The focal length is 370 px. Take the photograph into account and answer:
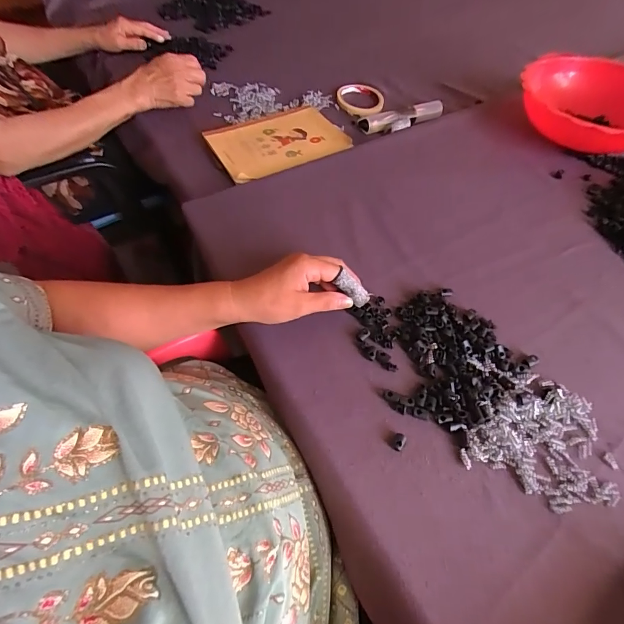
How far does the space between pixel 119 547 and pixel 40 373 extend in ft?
0.351

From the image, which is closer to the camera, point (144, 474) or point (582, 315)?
point (144, 474)

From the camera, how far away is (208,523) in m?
0.225

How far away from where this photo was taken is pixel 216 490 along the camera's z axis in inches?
10.65

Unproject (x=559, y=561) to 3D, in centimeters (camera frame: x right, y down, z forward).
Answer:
(20.7, 20.8, 31.1)

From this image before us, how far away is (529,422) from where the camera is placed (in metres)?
0.368

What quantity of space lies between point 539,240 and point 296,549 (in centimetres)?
50.8

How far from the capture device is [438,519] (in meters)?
0.326

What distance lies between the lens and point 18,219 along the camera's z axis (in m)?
0.617

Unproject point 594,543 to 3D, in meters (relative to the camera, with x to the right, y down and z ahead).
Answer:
(0.241, 0.197, 0.318)

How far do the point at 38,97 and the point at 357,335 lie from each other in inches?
28.58

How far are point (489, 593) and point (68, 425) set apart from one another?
33.4 cm

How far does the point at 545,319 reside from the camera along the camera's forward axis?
1.491 ft

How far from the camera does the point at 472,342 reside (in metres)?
0.407

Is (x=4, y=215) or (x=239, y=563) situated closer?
(x=239, y=563)

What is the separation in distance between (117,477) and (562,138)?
0.772m

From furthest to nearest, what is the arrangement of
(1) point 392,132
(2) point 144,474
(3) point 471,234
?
(1) point 392,132
(3) point 471,234
(2) point 144,474

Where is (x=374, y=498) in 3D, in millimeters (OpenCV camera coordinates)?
(55, 166, 332)

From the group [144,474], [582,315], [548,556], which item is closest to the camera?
[144,474]

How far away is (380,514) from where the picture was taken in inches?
12.79

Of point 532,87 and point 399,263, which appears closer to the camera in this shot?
point 399,263

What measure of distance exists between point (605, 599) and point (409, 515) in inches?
6.25

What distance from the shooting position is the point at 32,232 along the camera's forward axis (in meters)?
0.663
